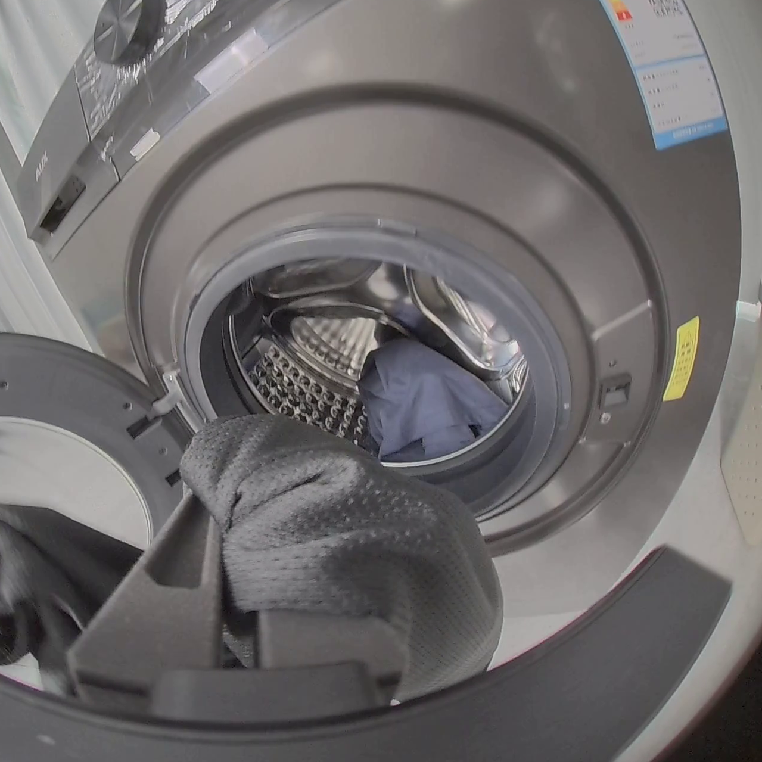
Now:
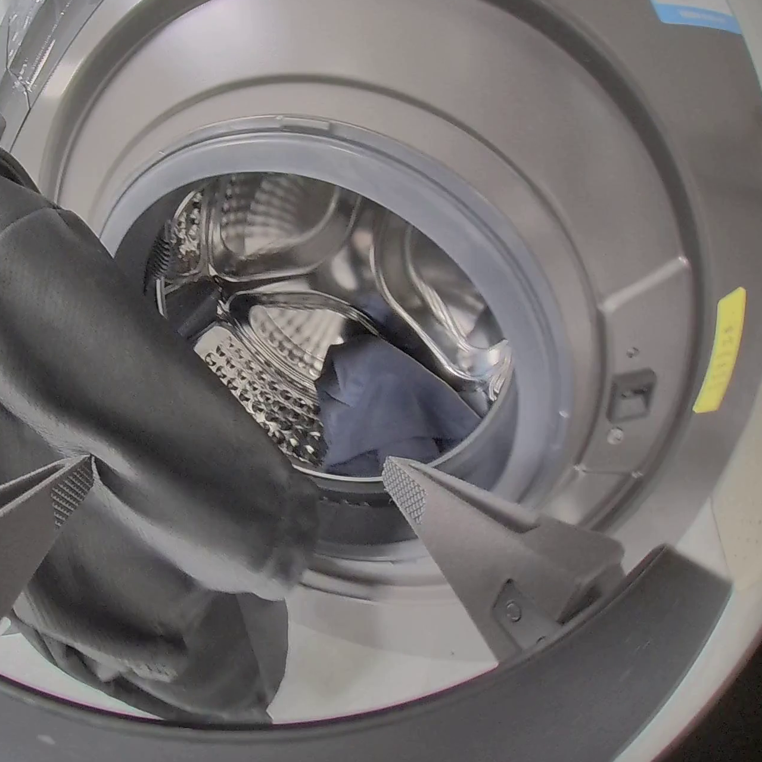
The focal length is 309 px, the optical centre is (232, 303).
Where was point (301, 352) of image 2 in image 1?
[338, 355]
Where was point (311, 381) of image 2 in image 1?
[353, 382]
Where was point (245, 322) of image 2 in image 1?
[287, 333]
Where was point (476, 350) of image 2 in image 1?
[498, 343]
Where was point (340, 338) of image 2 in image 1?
[376, 342]
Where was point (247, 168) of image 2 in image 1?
[339, 249]
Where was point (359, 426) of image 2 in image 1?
[406, 420]
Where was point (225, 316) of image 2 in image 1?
[267, 329]
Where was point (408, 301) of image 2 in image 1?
[435, 303]
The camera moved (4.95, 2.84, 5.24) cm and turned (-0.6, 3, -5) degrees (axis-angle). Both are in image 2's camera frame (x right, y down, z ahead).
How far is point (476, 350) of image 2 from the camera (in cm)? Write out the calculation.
In image 1: (498, 343)
Lens distortion: too large to triangulate
Depth by eye ≈ 35.0 cm
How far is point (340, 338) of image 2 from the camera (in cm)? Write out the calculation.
In image 1: (376, 342)
Lens distortion: too large to triangulate
Depth by eye ≈ 45.4 cm
